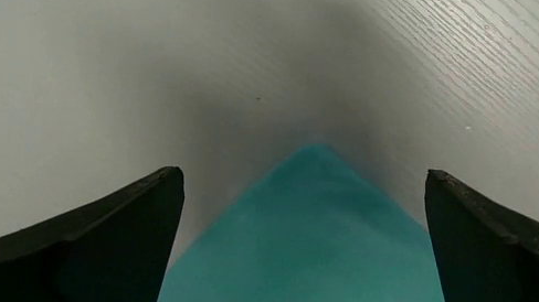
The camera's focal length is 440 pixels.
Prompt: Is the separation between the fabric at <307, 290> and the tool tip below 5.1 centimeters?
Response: No

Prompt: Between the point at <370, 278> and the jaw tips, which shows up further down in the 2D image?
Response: The point at <370, 278>

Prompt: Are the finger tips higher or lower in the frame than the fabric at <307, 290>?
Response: Higher

